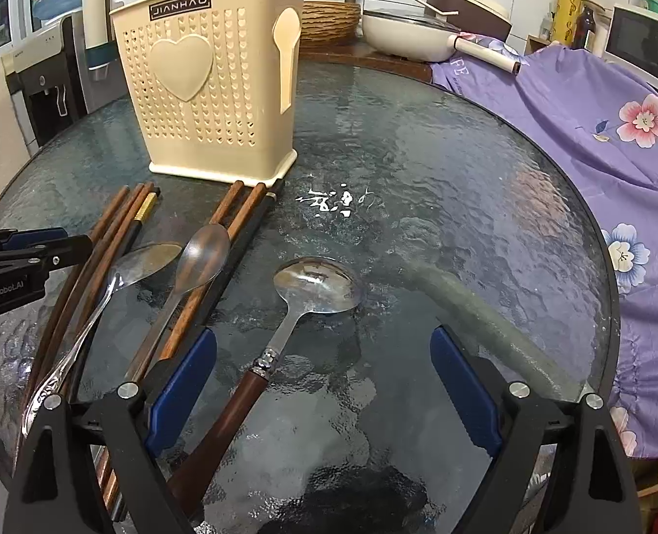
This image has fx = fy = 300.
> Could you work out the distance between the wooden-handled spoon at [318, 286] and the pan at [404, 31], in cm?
Somewhere around 73.6cm.
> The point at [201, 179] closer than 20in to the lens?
Yes.
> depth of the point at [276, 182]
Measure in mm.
Roughly 215mm from the viewpoint.
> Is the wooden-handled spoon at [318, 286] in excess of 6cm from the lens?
Yes.
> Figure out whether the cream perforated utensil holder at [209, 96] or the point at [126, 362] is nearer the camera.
The point at [126, 362] is the nearer one.
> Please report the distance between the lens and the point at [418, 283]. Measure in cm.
17.4cm from the camera.
